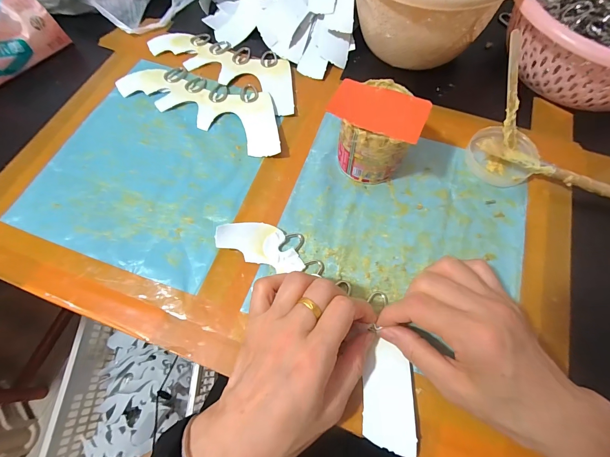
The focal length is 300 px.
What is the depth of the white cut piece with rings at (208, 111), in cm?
35.3
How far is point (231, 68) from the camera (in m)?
0.379
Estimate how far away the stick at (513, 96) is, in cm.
29.7
